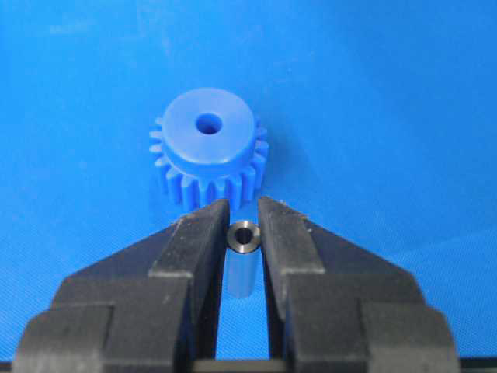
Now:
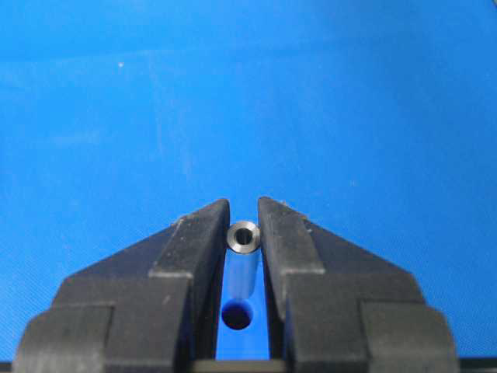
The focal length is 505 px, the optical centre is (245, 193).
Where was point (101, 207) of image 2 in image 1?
[92, 78]
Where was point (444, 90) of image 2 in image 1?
out of view
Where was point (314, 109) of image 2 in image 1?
[274, 0]
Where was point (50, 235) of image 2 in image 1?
[50, 100]
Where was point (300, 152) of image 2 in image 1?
[263, 32]
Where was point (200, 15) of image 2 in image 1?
out of view
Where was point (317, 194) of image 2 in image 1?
[278, 63]
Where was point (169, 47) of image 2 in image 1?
out of view
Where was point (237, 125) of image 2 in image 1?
[207, 14]
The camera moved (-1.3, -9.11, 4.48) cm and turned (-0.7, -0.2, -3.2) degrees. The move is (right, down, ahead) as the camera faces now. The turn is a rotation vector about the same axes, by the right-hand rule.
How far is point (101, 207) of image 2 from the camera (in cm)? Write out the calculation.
Same point in image 1: (92, 78)
Lens distortion: small
With the camera's turn undone = (92, 78) rotated by (0.7, 0.2, 3.2) degrees = (100, 63)
Disparity in y = 63 − 207 = -144 px
Pixels from centre = 63 − 193 = -130 px
Depth = (focal length × move down − pixels from centre × move ahead) / disparity = (505 × (-9.11) − (-130) × 4.48) / (-144) = (-4600.55 − (-582.4)) / (-144) = -4018.15 / (-144) = 27.9 cm
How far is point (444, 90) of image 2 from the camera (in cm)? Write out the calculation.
Same point in image 1: out of view, so can't triangulate
Estimated depth ≈ 34.2 cm
